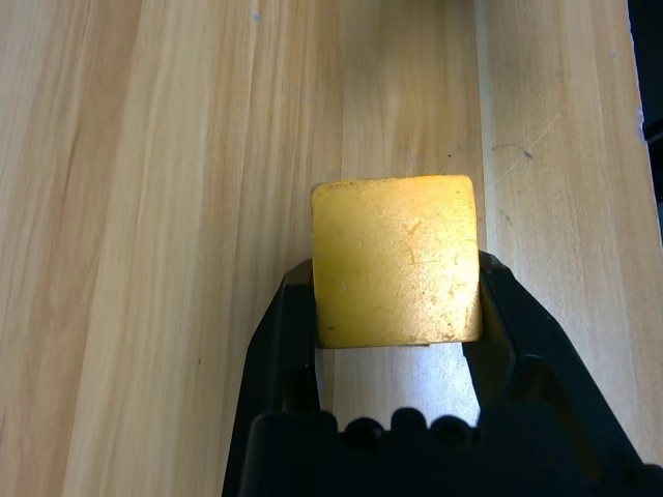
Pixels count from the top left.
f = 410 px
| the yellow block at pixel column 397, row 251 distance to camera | 10.1 cm |
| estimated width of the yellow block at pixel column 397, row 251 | 4.0 cm |
